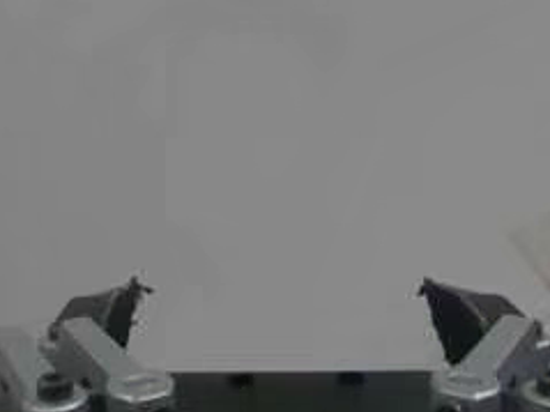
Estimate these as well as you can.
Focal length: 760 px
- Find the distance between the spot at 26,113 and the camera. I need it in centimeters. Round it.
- Roughly 61 cm.
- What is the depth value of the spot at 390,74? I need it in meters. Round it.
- That's 0.62 m.
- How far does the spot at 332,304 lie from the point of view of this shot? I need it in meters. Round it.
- 0.68 m.
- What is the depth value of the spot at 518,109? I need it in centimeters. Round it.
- 63 cm from the camera.
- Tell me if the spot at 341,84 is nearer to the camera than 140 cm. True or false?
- true
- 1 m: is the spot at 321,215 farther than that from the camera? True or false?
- false
